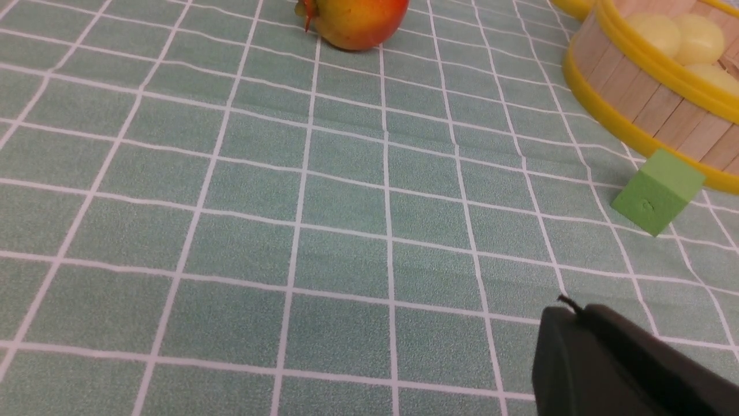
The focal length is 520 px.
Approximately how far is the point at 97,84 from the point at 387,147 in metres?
0.17

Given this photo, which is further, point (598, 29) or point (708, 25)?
point (708, 25)

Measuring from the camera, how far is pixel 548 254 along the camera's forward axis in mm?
302

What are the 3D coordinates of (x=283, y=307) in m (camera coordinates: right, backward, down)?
(-0.039, -0.227, 0.040)

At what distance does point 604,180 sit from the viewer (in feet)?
1.22

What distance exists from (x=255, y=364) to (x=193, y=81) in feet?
0.63

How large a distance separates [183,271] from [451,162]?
184 mm

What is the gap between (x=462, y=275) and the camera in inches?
10.66

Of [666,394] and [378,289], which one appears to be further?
[378,289]

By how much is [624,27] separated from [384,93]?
0.19 meters

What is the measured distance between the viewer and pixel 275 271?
23.9 centimetres

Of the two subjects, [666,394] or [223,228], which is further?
[223,228]

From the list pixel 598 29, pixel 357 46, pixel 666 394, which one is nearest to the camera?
pixel 666 394

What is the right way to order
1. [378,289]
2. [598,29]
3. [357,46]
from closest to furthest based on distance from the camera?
[378,289]
[357,46]
[598,29]

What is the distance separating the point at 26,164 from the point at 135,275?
3.20 inches

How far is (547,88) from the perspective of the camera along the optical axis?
45.3 cm

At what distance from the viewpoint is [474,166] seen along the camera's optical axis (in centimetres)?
34.3

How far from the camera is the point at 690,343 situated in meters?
0.29

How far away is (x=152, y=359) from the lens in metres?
0.20

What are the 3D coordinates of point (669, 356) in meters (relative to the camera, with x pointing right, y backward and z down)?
(0.052, -0.092, 0.025)

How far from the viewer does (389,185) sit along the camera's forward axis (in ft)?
1.00

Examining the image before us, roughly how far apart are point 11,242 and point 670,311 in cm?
33.1

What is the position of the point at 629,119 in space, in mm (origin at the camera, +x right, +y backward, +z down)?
(193, -396, -72)
